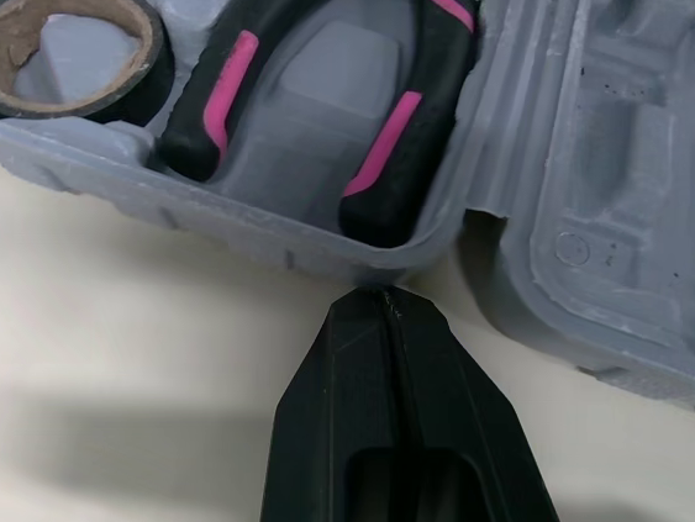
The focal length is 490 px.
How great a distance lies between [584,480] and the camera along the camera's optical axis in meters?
0.10

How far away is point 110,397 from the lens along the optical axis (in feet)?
0.32

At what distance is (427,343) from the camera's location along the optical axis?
0.236 ft

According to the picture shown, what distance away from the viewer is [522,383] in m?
0.10

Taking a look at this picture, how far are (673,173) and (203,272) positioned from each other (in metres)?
0.11

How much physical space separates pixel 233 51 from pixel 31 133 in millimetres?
43

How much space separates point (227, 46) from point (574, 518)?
0.12 meters

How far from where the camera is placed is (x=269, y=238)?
88 mm

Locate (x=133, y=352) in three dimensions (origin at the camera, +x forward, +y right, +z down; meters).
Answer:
(0.100, -0.045, 0.019)

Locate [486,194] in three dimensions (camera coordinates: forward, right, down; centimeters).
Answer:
(9.4, 2.7, -1.3)

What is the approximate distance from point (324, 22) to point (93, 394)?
0.10m

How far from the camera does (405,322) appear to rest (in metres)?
0.08

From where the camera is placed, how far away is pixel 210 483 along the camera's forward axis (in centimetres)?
9.2

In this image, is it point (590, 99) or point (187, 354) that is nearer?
point (187, 354)

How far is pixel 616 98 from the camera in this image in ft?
0.41

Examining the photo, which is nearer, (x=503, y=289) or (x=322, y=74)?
(x=503, y=289)

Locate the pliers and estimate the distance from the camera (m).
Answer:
(226, 80), 0.100 m
